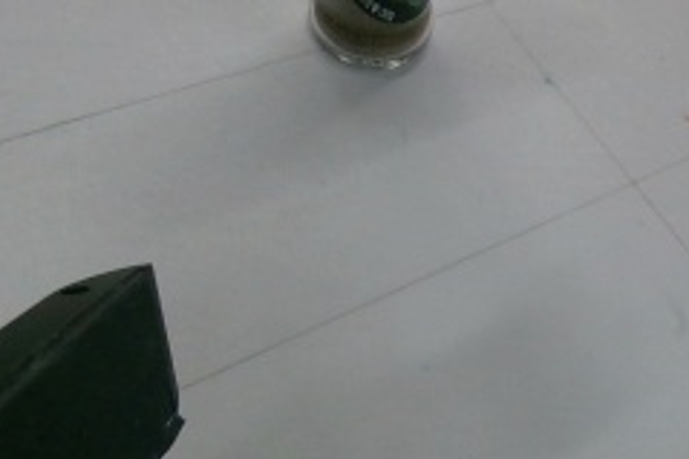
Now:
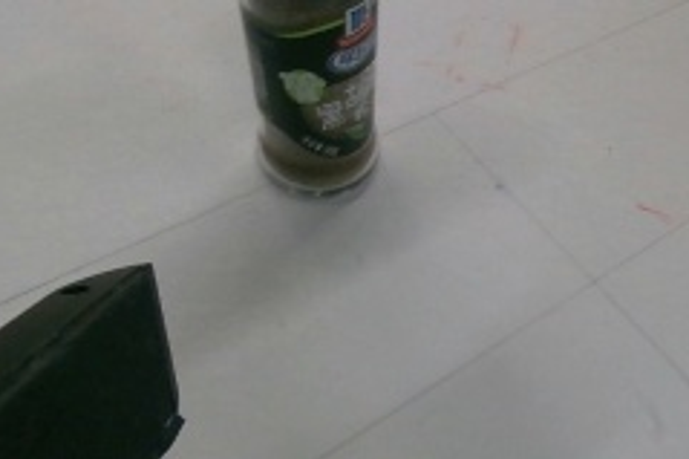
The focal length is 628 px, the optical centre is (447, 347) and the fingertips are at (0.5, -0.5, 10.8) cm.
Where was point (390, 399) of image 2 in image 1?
[421, 266]
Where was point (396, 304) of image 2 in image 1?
[435, 179]
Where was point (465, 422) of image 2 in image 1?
[493, 297]
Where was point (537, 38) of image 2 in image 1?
out of view
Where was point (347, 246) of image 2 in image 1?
[391, 118]
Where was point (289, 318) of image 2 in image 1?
[328, 179]
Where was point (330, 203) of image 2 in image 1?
[377, 74]
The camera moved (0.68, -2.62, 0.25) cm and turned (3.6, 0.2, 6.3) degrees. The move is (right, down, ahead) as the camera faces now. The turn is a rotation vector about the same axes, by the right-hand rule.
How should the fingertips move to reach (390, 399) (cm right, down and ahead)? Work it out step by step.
Same point in image 1: (421, 266)
Lens distortion: small
Corrected for the turn = (421, 266) rotated by (-3.6, -0.2, -6.3) degrees = (412, 309)
Parallax in y = 309 - 399 = -90 px
Pixels from centre = 309 - 347 = -38 px
Depth = (focal length * move down - pixels from centre * move ahead) / parallax = (628 * (-2.62) - (-38) * 0.25) / (-90) = (-1645.36 - (-9.5)) / (-90) = -1635.86 / (-90) = 18.2 cm
Right of the camera = (x - centre x) * depth / focal length = (390 - 447) * 18.2 / 628 = -1.7 cm
Down from the camera = (y - centre y) * depth / focal length = (399 - 347) * 18.2 / 628 = 1.5 cm
Offset = (right, down, depth) - fingertips = (-1.7, 1.5, 18.2) - (0.5, -0.5, 10.8) = (-2.2, 2.0, 7.4) cm
Between the fingers? no
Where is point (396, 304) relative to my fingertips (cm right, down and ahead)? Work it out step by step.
Same point in image 1: (435, 179)
Lens distortion: small
Corrected for the turn = (435, 179) rotated by (-3.6, -0.2, -6.3) degrees = (417, 223)
Parallax in y = 223 - 304 = -81 px
Pixels from centre = 223 - 347 = -124 px
Depth = (focal length * move down - pixels from centre * move ahead) / parallax = (628 * (-2.62) - (-124) * 0.25) / (-81) = (-1645.36 - (-31)) / (-81) = -1614.36 / (-81) = 19.9 cm
Right of the camera = (x - centre x) * depth / focal length = (396 - 447) * 19.9 / 628 = -1.6 cm
Down from the camera = (y - centre y) * depth / focal length = (304 - 347) * 19.9 / 628 = -1.4 cm
Offset = (right, down, depth) - fingertips = (-1.6, -1.4, 19.9) - (0.5, -0.5, 10.8) = (-2.1, -0.9, 9.1) cm
Between the fingers? no
